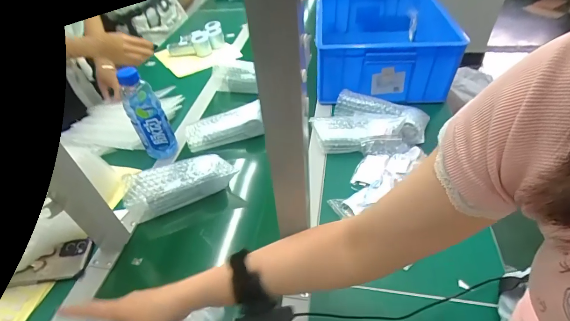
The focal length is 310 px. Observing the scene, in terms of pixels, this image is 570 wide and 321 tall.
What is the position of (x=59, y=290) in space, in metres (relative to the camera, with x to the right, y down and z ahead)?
(-0.376, 0.217, 0.522)

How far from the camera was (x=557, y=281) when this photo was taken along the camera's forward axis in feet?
0.623

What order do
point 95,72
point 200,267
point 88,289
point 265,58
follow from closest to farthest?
point 265,58 < point 88,289 < point 200,267 < point 95,72

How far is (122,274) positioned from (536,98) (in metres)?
0.663

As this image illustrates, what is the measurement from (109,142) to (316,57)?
517 millimetres

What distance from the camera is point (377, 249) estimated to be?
29.7 cm

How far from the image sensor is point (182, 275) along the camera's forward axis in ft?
2.144

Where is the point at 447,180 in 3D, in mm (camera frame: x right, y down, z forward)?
(118, 15, 228)

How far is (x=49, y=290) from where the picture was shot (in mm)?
515

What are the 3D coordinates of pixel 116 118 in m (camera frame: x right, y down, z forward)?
(-0.422, -0.104, 0.780)

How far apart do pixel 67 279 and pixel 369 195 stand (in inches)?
21.07

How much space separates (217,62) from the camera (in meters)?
1.069

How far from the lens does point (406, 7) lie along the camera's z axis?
114.5 cm

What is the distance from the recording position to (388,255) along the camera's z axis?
29.7 cm

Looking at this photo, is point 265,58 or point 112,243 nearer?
point 265,58

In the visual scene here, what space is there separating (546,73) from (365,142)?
1.641 feet

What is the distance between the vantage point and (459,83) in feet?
3.306

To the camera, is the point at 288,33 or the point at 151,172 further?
the point at 151,172

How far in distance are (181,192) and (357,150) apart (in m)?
0.375

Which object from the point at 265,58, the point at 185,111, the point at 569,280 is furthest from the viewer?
the point at 185,111

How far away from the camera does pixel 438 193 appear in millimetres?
255

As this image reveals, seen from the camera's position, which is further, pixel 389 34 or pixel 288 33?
pixel 389 34

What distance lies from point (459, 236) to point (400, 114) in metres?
0.474
